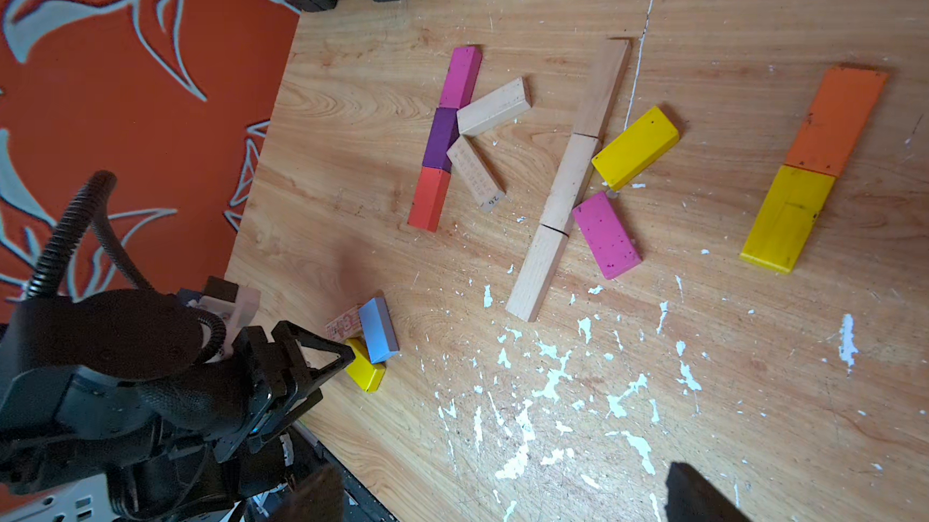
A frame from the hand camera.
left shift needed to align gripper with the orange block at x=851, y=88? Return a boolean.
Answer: False
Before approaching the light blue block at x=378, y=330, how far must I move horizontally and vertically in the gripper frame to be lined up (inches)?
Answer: 5.5 inches to the left, 5.2 inches down.
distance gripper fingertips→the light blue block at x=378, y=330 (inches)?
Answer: 12.7 inches.
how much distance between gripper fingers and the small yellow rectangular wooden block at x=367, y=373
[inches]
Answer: 13.1 inches.
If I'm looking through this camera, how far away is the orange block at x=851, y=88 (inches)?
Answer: 8.6 inches.
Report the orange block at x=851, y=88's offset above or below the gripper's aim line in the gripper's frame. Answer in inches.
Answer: 3.4 inches up.
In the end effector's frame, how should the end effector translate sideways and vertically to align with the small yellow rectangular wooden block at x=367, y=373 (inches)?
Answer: 5.9 inches to the left, 6.7 inches down.
